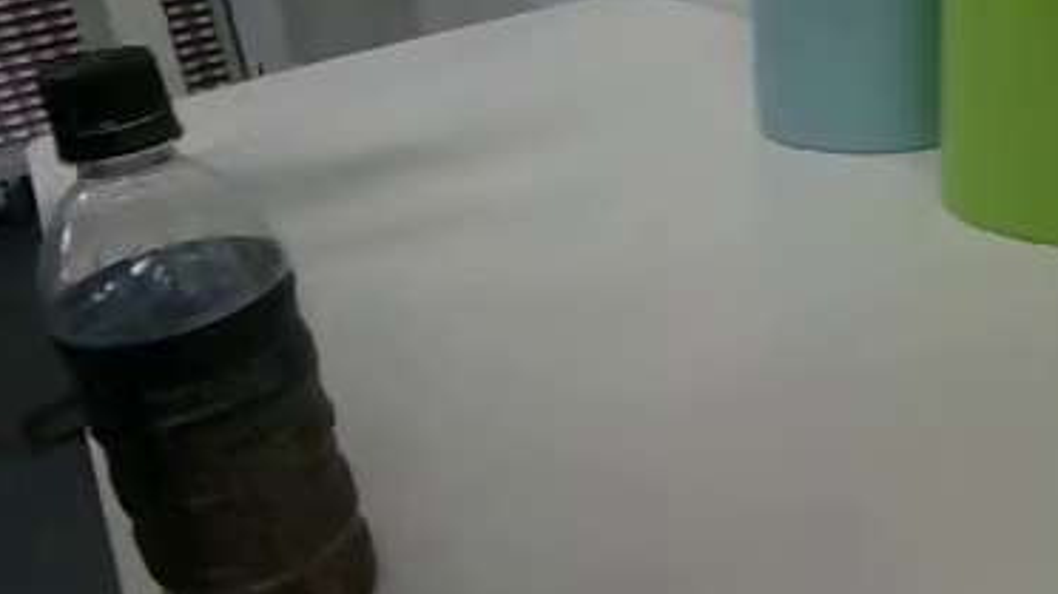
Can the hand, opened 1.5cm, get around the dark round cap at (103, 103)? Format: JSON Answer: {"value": false}
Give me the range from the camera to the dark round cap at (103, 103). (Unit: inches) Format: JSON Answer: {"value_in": 10.8}
